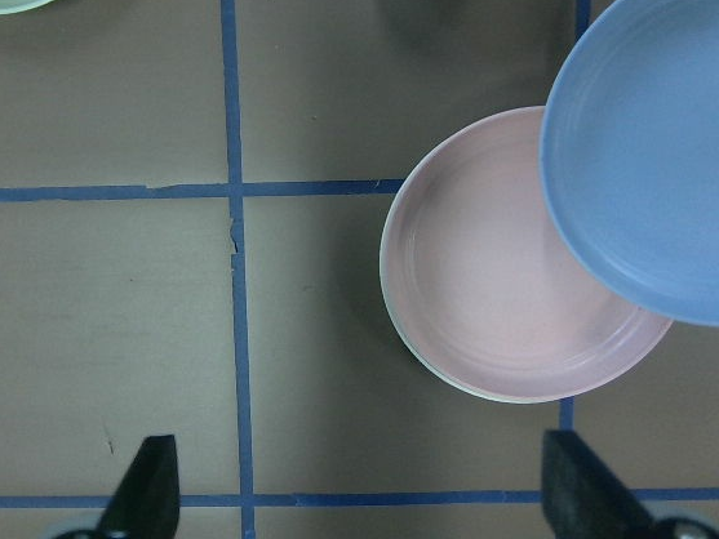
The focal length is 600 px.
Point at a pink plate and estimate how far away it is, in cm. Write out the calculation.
Location: (491, 301)
Edge pixels: (429, 152), (574, 393)
Size in the image = sqrt((574 - 429)^2 + (393 - 152)^2) = 281 px
Real size ≈ 19.9 cm
Depth = focal length * real size / size in the image = 600 * 19.9 / 281 = 42.5 cm
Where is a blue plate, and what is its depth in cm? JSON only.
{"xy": [629, 152], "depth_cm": 35.3}
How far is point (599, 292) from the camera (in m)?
0.426
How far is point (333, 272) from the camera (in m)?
0.435
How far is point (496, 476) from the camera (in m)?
0.453
